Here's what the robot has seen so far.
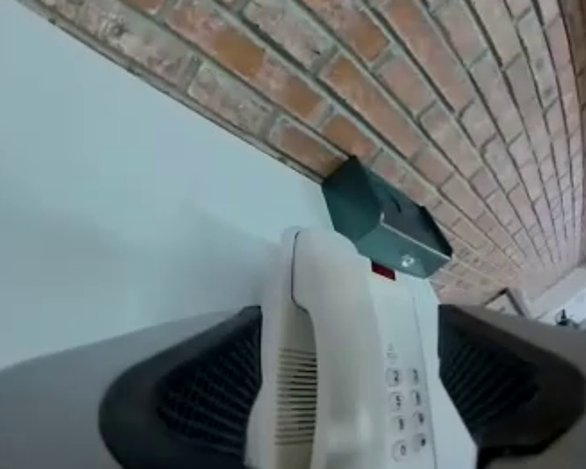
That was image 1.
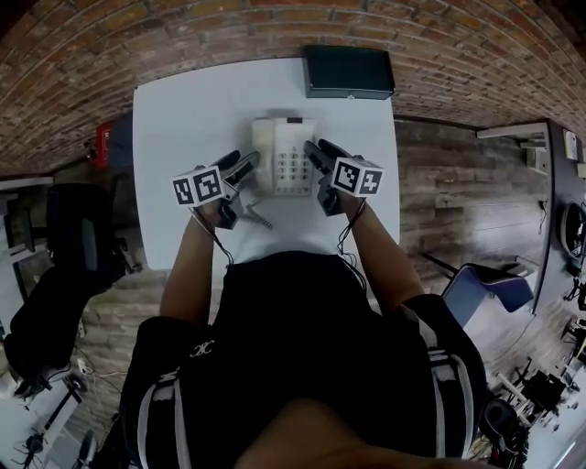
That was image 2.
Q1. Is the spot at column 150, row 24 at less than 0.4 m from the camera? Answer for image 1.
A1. Yes.

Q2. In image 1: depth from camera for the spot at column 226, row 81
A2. 0.307 m.

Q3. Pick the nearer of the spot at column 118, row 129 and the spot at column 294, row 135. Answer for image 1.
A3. The spot at column 118, row 129.

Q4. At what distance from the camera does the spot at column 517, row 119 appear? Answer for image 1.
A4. 0.393 m.

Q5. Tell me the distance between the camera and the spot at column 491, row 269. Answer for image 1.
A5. 0.975 m.

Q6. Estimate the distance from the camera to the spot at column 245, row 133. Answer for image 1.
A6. 0.368 m.

